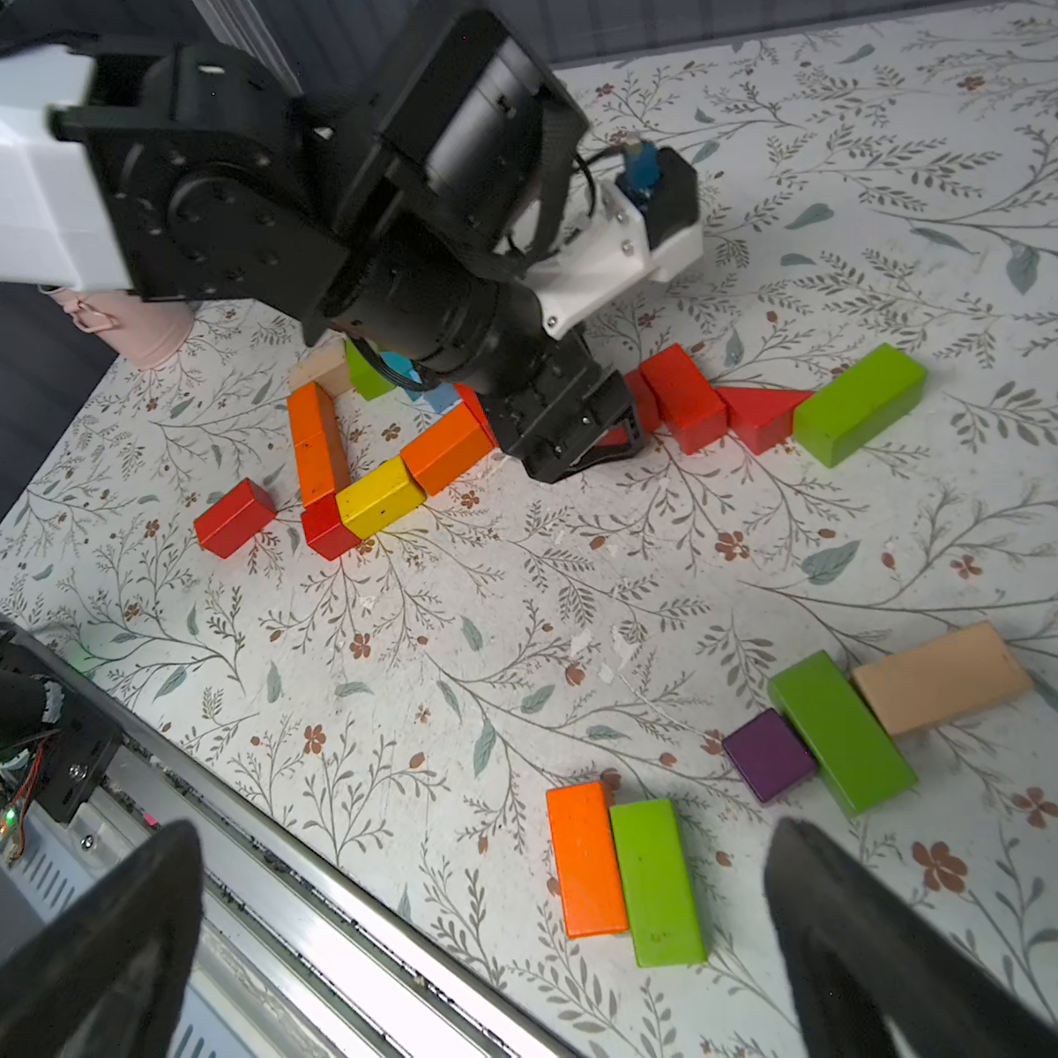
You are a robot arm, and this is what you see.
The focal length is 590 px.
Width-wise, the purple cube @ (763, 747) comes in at 0.030 m.
